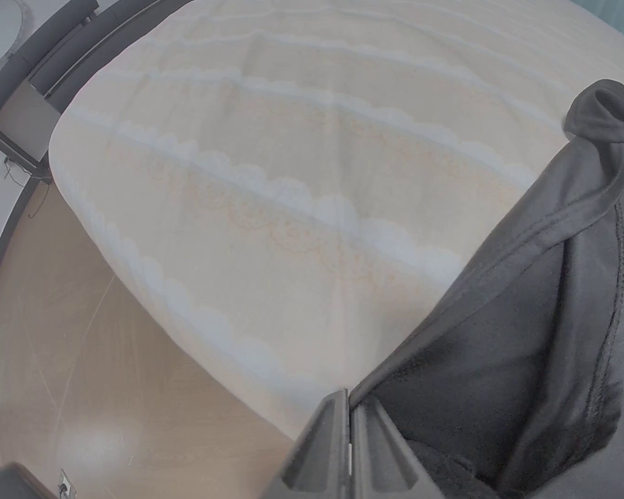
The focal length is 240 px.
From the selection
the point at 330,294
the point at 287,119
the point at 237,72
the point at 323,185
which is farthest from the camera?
the point at 237,72

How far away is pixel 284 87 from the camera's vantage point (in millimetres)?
157

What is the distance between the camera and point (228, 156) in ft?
0.454

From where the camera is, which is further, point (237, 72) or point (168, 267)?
point (237, 72)

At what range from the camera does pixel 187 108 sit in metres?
0.170

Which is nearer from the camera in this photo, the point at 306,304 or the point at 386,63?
the point at 306,304

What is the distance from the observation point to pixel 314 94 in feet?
0.485

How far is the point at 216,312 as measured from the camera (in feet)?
0.347

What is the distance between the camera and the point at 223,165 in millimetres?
136

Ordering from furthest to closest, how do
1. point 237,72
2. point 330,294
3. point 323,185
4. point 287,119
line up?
1. point 237,72
2. point 287,119
3. point 323,185
4. point 330,294

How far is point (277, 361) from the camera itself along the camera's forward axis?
0.093 meters

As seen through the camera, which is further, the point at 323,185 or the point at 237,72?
the point at 237,72

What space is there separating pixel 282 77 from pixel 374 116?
0.272 feet

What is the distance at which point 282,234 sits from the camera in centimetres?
11.2

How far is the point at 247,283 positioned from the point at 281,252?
0.81 inches

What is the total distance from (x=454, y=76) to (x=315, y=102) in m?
0.105

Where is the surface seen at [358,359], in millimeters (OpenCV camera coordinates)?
(17, 42, 86)

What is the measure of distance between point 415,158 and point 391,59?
4.26 inches

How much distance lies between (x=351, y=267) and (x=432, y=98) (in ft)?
0.416

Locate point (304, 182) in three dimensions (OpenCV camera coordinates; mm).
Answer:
(-4, -33, 121)

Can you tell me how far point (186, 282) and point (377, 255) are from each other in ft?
0.303

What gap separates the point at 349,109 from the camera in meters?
0.137

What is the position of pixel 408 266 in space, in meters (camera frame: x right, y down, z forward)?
(0.040, 0.007, 0.096)
